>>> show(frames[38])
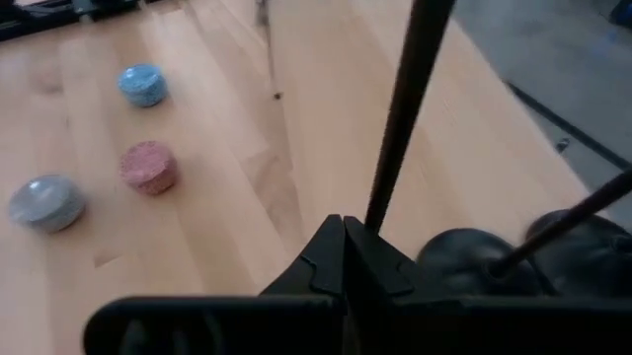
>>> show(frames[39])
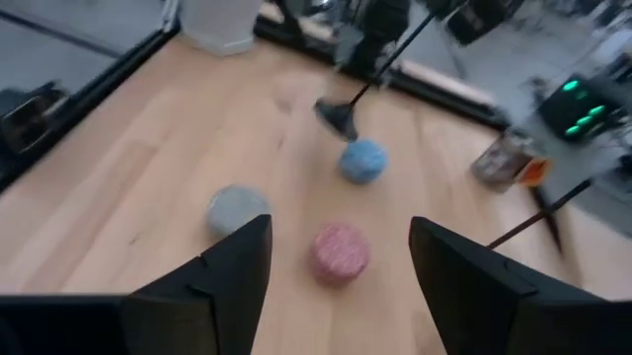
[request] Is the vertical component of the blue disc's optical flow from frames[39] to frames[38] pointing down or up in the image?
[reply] up
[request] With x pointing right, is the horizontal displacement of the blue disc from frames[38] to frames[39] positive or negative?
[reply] positive
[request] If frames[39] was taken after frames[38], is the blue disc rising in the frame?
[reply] no
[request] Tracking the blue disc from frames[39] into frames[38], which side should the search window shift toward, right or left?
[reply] left
